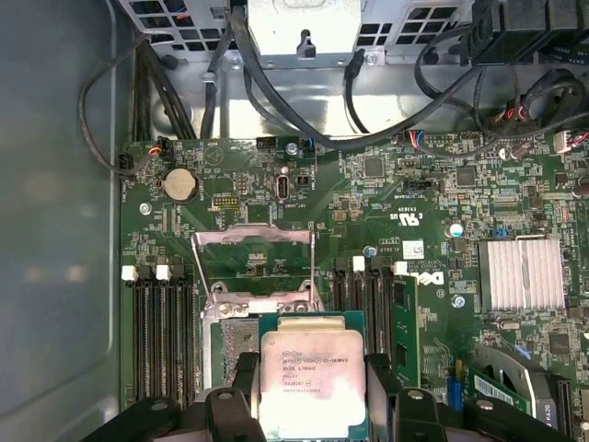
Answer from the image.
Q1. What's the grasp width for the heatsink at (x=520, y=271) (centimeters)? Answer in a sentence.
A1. Width-wise, the heatsink at (x=520, y=271) comes in at 4.8 cm.

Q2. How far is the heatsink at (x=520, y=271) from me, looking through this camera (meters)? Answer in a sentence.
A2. From where the picture was taken, the heatsink at (x=520, y=271) is about 0.217 m away.

